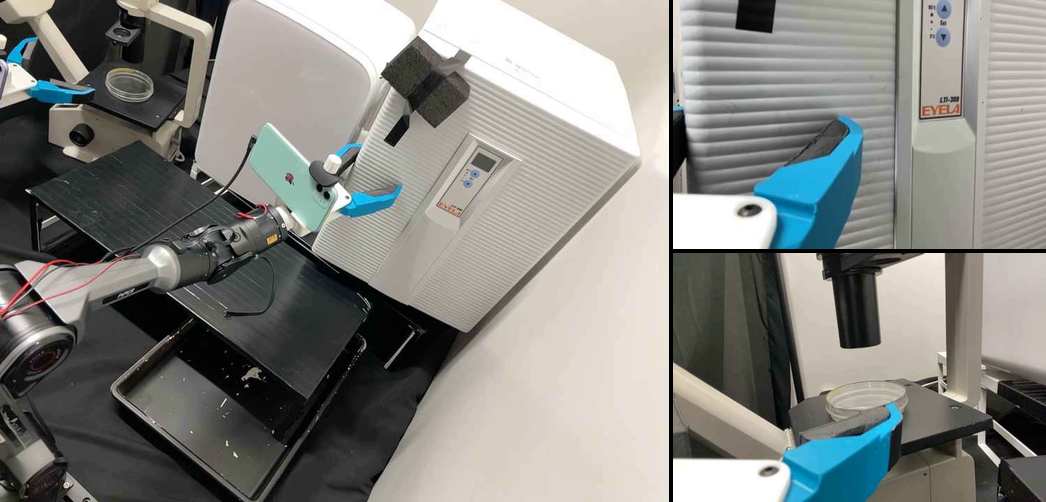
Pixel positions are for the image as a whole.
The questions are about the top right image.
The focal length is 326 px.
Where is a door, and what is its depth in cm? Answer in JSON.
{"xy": [801, 54], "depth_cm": 14.9}
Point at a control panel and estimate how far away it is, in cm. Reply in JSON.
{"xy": [942, 32], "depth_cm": 18.6}
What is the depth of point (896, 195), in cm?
18.3
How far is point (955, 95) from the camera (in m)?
0.193
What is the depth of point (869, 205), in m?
0.176
